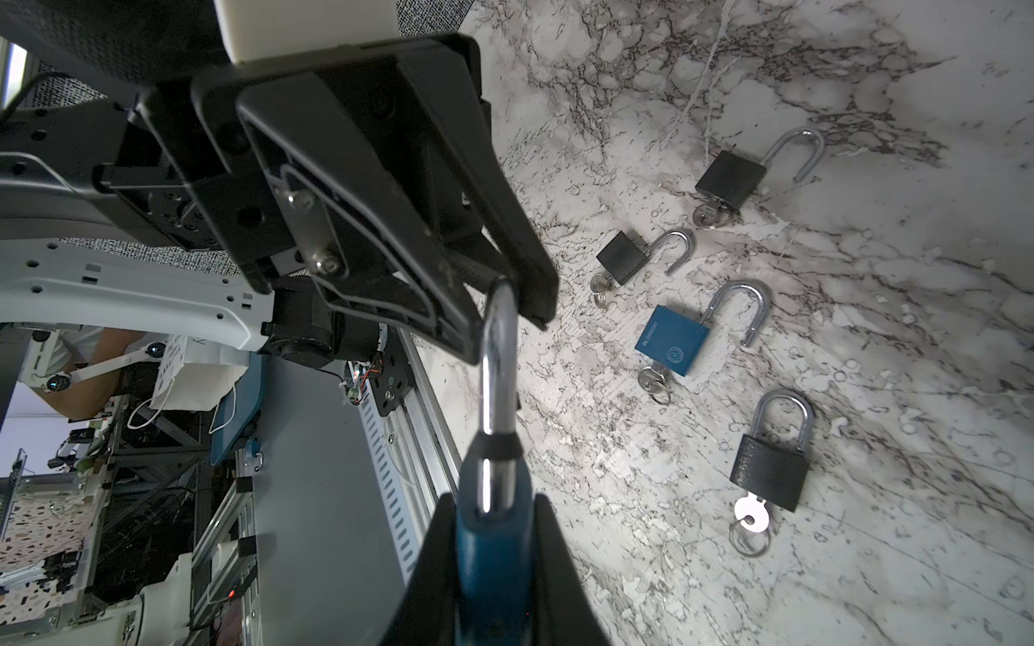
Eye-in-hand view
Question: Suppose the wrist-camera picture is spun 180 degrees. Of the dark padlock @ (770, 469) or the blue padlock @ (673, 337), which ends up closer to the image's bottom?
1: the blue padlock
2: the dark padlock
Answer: 1

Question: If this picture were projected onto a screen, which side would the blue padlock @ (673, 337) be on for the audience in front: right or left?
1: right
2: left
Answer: 1

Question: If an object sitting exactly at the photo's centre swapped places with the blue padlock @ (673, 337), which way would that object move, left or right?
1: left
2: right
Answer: 2

